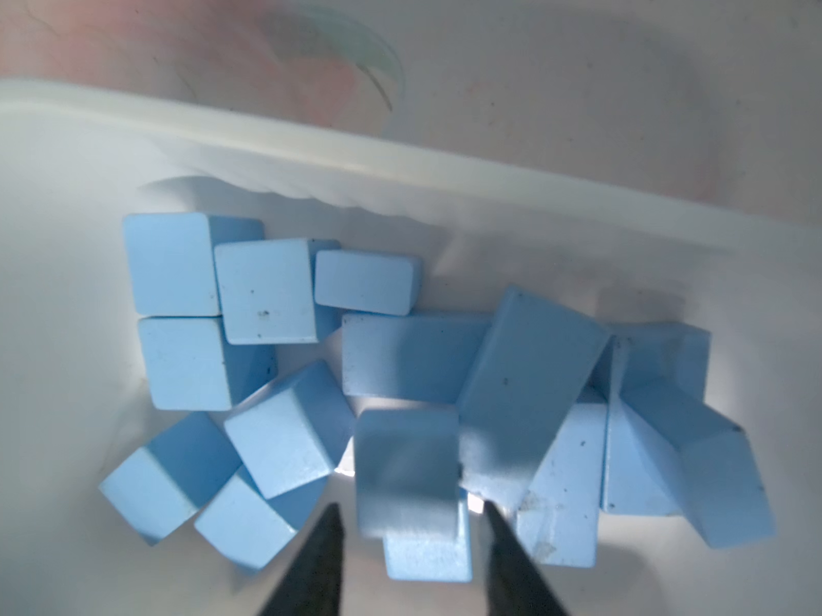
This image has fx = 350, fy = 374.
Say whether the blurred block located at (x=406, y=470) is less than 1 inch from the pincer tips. Yes.
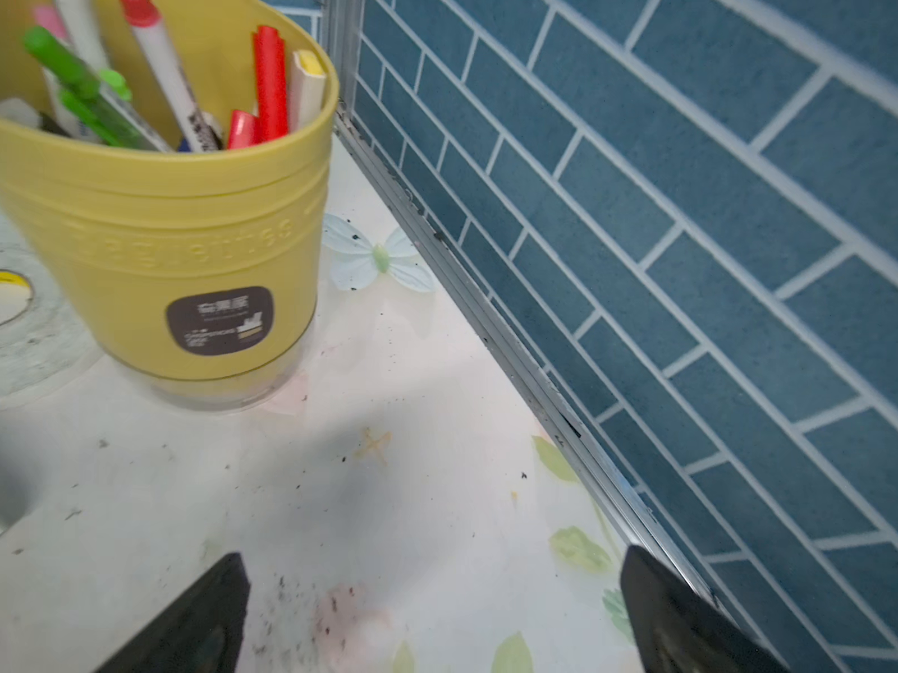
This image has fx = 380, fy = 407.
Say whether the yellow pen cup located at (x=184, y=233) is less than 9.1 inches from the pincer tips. Yes.
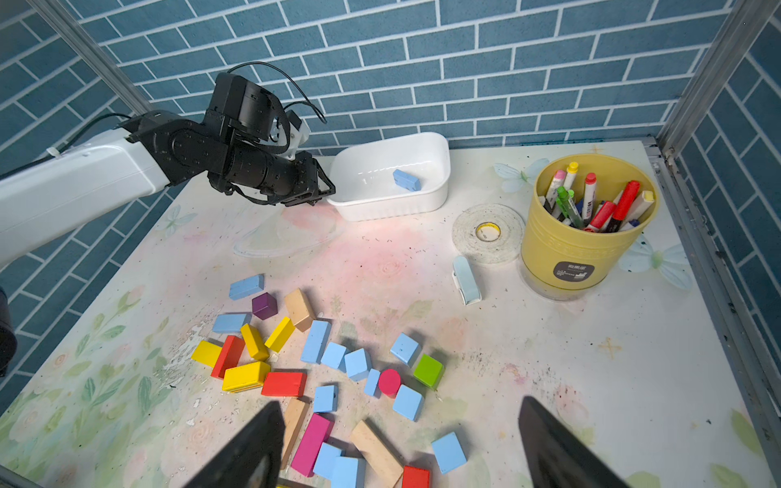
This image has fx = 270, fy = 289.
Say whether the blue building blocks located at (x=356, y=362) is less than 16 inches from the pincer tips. Yes.
